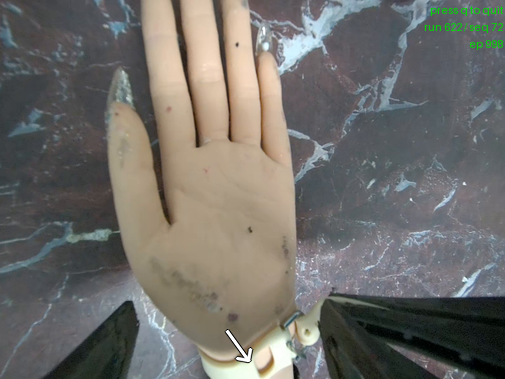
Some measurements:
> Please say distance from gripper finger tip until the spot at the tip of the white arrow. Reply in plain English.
About 1.0 inches from the spot at the tip of the white arrow.
